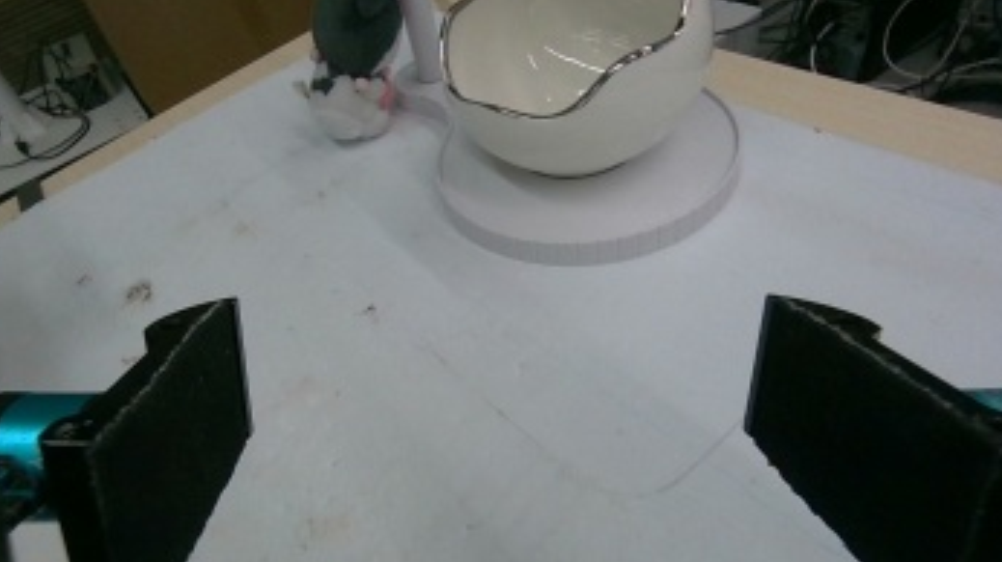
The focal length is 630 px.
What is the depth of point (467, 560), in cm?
22.8
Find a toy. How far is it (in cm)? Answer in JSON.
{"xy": [357, 18], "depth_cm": 37.5}
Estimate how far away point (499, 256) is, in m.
0.329
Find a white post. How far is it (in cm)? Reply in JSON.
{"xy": [415, 1], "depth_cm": 40.8}
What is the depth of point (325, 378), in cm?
30.0
